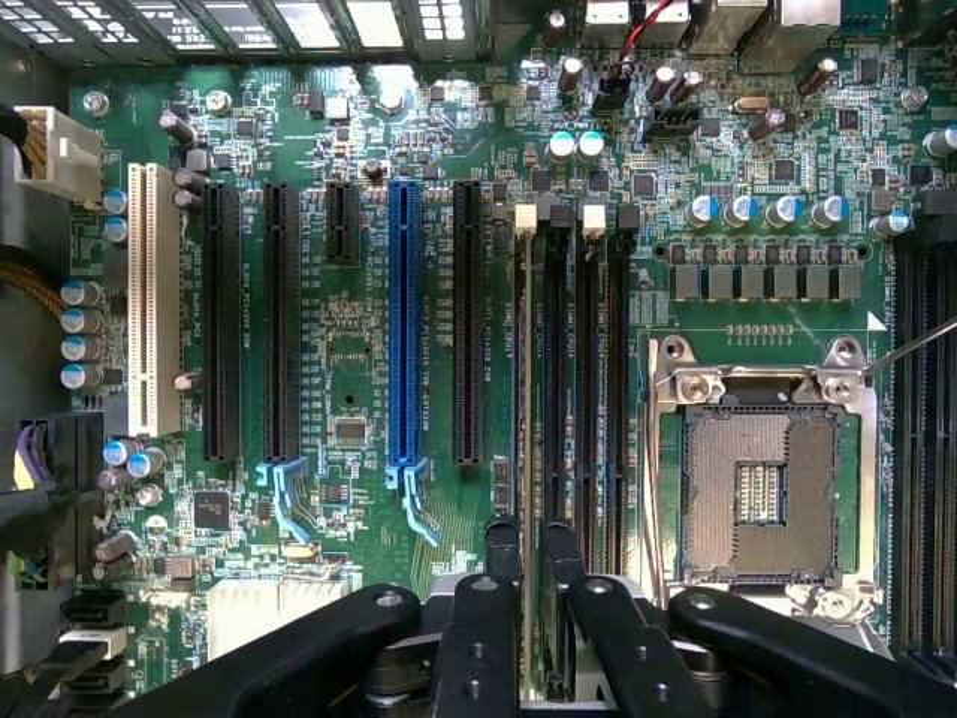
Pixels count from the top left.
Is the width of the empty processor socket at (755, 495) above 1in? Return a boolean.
true
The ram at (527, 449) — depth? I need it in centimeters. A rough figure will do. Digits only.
19
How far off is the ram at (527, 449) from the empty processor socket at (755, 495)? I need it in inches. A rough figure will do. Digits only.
3
